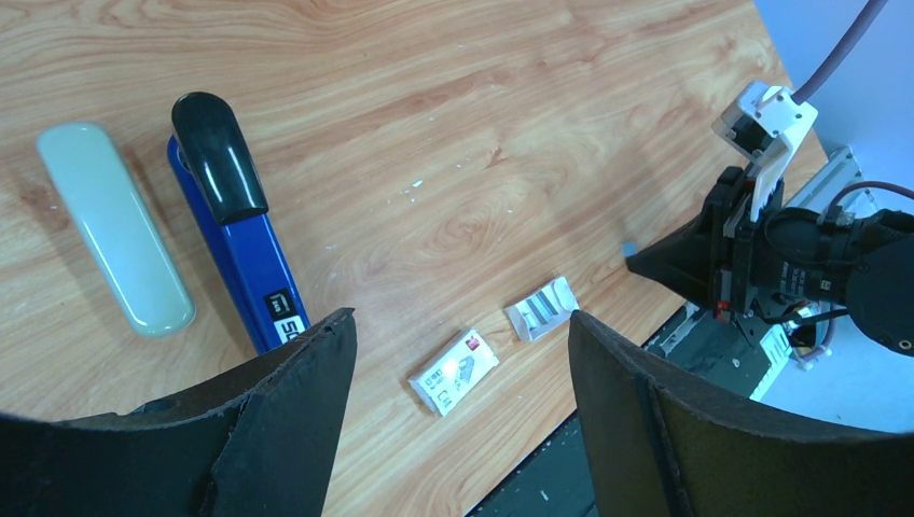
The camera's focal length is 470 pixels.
[request] How long is the small white staple box at <448, 376>, measured along its longest visible side?
[reply] ~57 mm
[request] How wide is the small white staple box at <448, 376> where the fingers would close on it?
[reply] ~30 mm
